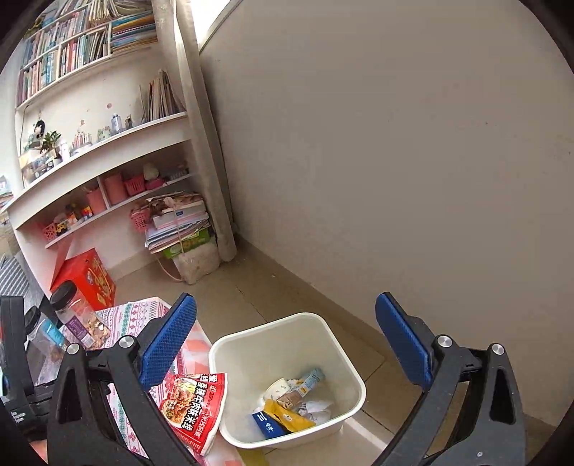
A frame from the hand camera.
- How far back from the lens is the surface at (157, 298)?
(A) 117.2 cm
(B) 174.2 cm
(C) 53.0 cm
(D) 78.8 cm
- C
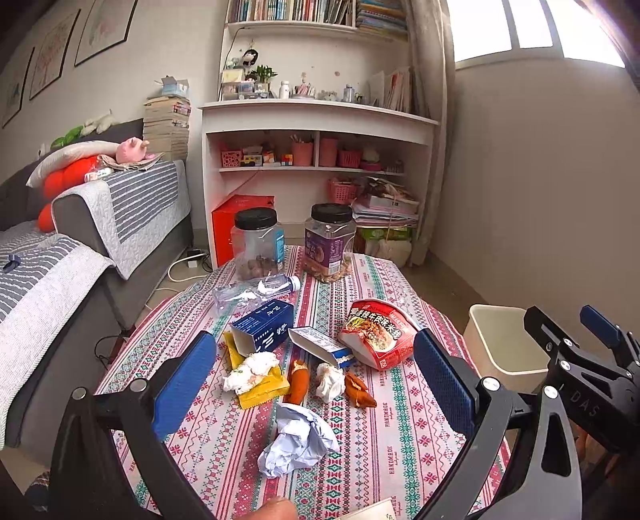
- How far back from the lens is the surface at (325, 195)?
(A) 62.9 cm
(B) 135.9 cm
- B
